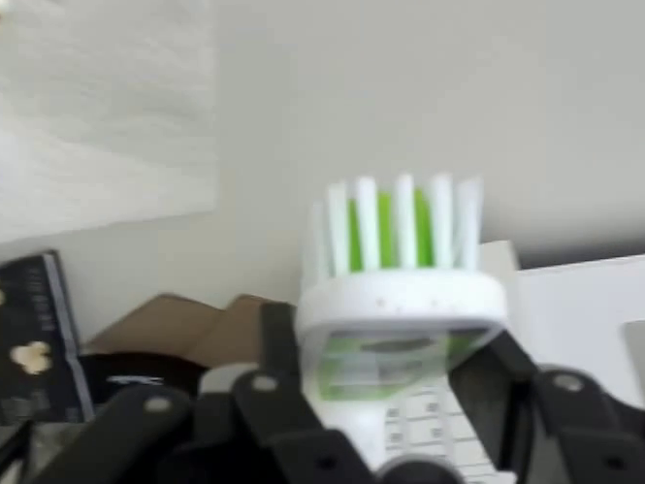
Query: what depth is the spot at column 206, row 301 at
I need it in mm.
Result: Around 445 mm.
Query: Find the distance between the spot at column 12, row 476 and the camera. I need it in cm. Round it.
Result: Its depth is about 51 cm.
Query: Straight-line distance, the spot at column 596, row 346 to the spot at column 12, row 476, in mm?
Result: About 416 mm, straight-line.
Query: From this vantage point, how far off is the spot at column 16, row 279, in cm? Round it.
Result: The depth is 38 cm.
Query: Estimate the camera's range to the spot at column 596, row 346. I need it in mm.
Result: Maybe 367 mm.
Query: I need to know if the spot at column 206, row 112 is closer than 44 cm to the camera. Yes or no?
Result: yes
